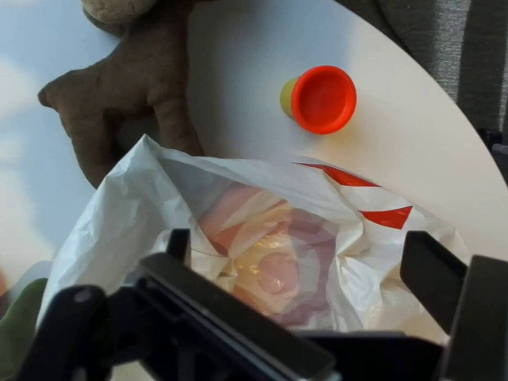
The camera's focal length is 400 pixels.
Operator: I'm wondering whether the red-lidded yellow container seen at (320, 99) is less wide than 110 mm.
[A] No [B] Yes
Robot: B
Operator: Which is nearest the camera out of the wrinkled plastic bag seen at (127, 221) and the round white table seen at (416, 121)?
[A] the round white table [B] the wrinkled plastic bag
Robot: B
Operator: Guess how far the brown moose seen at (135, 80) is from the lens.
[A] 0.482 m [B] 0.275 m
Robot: B
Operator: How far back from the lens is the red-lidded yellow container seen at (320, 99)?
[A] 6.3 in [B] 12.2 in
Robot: B
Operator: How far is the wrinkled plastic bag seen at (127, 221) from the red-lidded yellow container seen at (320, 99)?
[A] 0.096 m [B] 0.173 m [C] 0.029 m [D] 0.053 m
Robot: B
